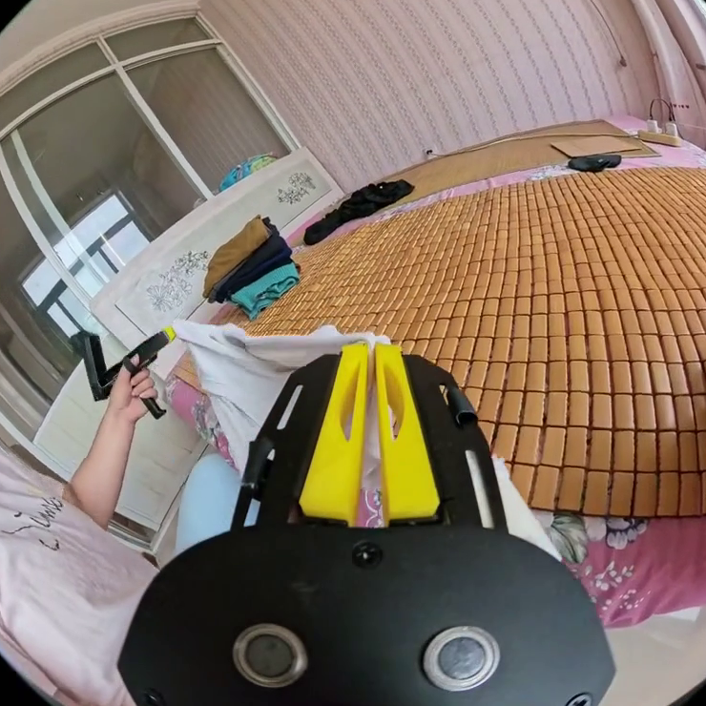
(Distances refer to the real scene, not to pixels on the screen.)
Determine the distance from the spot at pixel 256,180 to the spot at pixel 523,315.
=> The distance is about 2.03 m.
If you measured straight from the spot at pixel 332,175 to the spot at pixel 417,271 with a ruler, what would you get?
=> Approximately 2.08 m.
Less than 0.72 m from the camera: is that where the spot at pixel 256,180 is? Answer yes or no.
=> No
